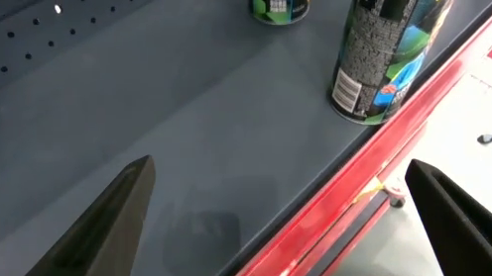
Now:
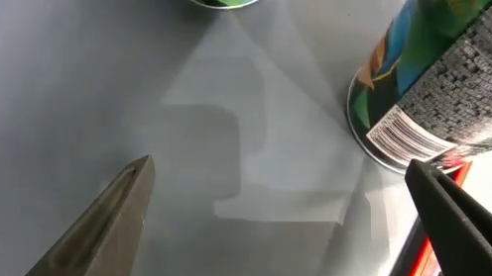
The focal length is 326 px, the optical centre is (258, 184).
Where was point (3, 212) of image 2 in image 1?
[145, 97]
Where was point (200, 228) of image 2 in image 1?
[239, 122]
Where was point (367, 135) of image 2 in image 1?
[332, 95]
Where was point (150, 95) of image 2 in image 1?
[231, 66]
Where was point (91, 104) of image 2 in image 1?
[201, 64]
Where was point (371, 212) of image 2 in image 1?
[328, 133]
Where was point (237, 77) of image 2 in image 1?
[276, 67]
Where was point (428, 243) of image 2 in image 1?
[355, 154]
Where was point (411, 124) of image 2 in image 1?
[345, 76]
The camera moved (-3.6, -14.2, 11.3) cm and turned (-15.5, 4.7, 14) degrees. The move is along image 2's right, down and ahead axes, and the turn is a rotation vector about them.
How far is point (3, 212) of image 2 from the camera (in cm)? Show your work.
Match in image 1: (145, 97)
Lens distortion: small
Corrected for the turn = (145, 97) rotated by (15.5, -4.7, -14) degrees = (68, 28)
Disparity in y = 28 - 212 = -184 px
Pixels from centre = 28 - 184 = -156 px
Depth = (focal length · move down - pixels from centre · move ahead) / disparity = (326 · (-14.2) - (-156) · 11.3) / (-184) = (-4629.2 - (-1762.8)) / (-184) = -2866.4 / (-184) = 15.6 cm
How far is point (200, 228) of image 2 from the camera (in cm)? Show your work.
Match in image 1: (239, 122)
Lens distortion: small
Corrected for the turn = (239, 122) rotated by (15.5, -4.7, -14) degrees = (182, 34)
Disparity in y = 34 - 228 = -194 px
Pixels from centre = 34 - 184 = -150 px
Depth = (focal length · move down - pixels from centre · move ahead) / disparity = (326 · (-14.2) - (-150) · 11.3) / (-194) = (-4629.2 - (-1695)) / (-194) = -2934.2 / (-194) = 15.1 cm
